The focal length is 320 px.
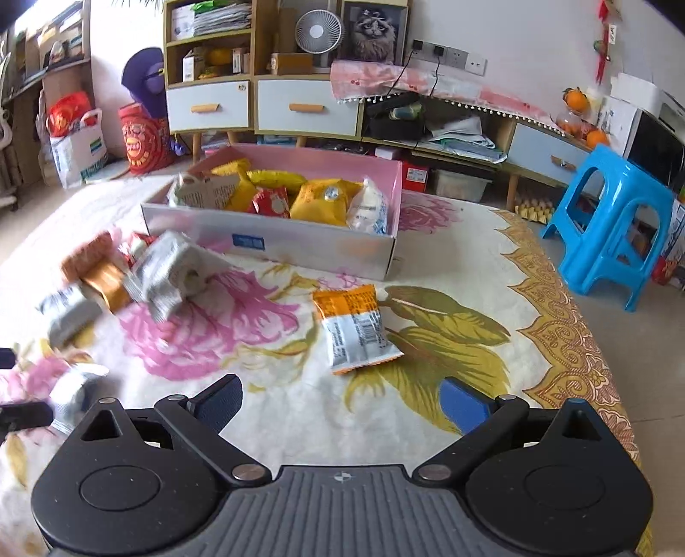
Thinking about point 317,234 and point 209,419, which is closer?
point 209,419

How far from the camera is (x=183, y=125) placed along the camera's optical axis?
3.300 feet

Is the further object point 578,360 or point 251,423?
point 578,360

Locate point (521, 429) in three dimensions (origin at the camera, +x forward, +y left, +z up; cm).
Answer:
(7.6, -5.1, -3.7)

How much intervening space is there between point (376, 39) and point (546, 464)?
4.546 ft

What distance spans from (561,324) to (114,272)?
435mm

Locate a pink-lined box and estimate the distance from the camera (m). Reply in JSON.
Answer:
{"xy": [266, 244], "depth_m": 0.269}

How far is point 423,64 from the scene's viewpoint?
97.7cm

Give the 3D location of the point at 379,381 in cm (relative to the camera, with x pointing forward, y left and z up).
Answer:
(20.5, -2.3, -5.1)

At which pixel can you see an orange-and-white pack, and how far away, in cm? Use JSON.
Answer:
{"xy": [353, 328], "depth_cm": 22.0}

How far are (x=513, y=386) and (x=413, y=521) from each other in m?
0.200

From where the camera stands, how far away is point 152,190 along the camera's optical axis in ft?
1.292

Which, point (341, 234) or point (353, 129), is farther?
point (353, 129)

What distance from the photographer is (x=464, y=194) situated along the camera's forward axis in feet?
3.750

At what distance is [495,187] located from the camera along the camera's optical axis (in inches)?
48.90

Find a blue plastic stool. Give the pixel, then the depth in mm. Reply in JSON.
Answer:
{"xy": [612, 223], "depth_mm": 671}

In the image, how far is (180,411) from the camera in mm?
78

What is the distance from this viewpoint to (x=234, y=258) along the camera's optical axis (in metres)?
0.281

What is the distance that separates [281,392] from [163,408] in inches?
4.64

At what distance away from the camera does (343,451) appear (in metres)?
0.168
